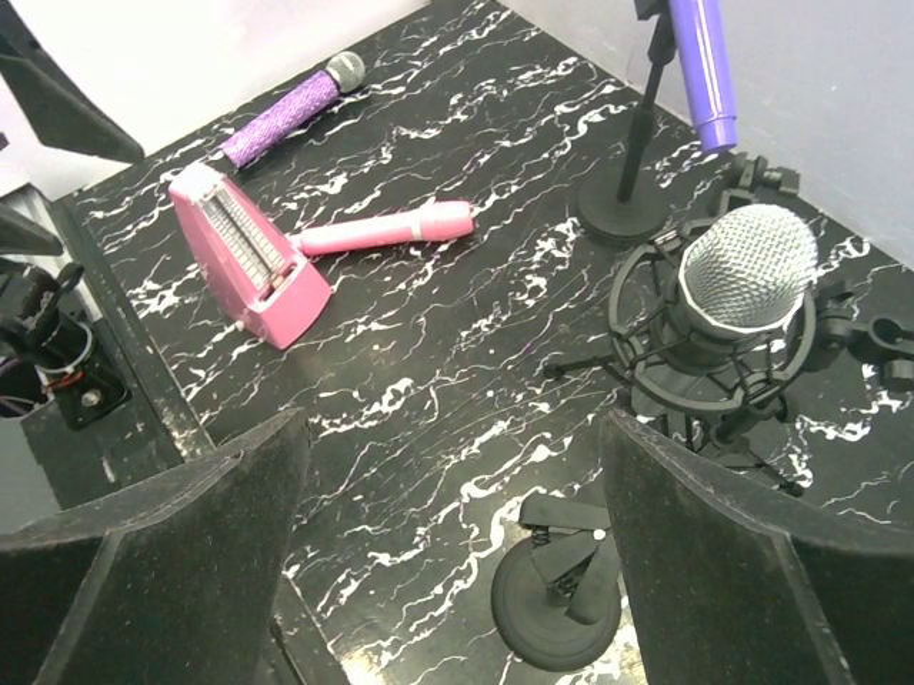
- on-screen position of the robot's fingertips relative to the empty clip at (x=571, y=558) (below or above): above
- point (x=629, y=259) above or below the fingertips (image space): above
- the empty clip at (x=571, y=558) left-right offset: right by 45 millimeters
